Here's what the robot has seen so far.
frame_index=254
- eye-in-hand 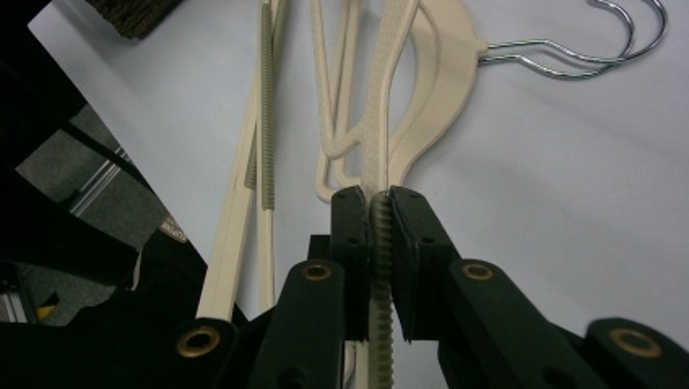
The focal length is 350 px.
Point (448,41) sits nineteen centimetres from the camera.
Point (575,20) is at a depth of eighteen centimetres.
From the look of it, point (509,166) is sixteen centimetres from the camera.
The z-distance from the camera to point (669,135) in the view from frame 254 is fourteen centimetres.
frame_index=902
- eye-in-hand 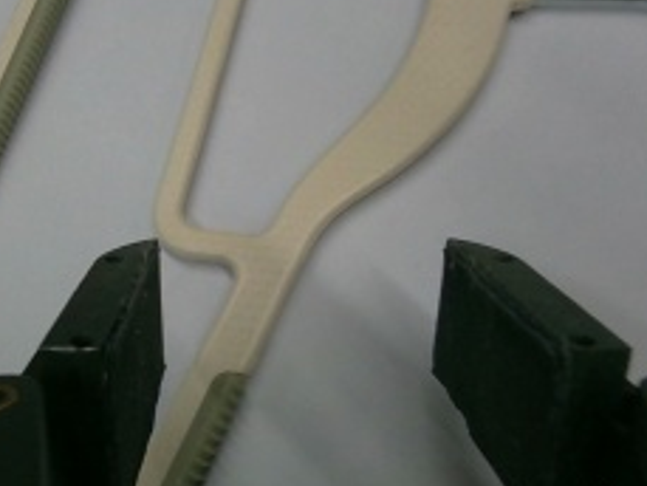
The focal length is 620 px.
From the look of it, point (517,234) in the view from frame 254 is fifteen centimetres from the camera.
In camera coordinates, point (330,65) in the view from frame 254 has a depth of twenty-two centimetres.
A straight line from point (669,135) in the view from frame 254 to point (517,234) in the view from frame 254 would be seven centimetres long.
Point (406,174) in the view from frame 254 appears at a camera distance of seventeen centimetres.
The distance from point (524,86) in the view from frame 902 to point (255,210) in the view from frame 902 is seven centimetres.
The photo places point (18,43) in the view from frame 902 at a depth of fifteen centimetres.
